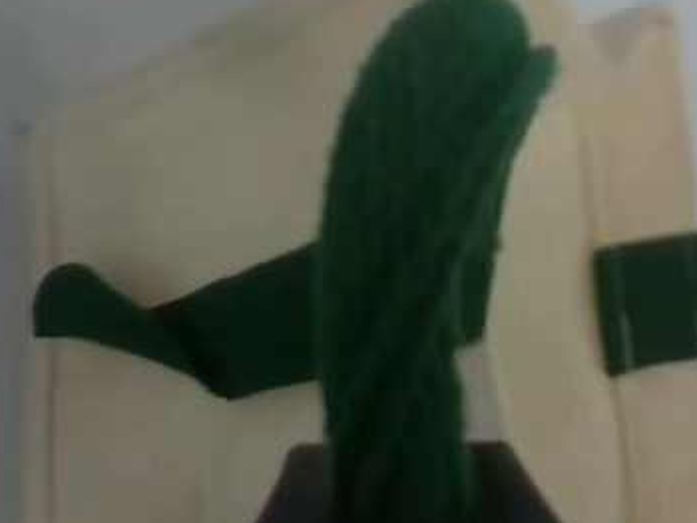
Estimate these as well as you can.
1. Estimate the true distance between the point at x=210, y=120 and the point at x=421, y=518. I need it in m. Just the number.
0.389
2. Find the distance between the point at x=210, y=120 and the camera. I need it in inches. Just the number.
18.7
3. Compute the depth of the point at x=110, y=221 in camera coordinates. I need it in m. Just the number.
0.467
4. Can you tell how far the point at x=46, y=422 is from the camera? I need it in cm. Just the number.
45.1
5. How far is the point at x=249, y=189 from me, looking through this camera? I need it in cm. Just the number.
46.6
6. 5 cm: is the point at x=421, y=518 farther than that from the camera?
Yes
